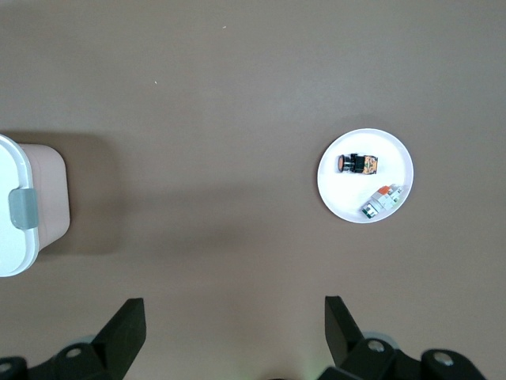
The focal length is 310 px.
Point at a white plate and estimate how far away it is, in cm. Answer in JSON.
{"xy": [345, 191], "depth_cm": 61.0}
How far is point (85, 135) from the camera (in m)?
0.615
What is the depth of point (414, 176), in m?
0.606
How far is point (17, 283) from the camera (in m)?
0.676
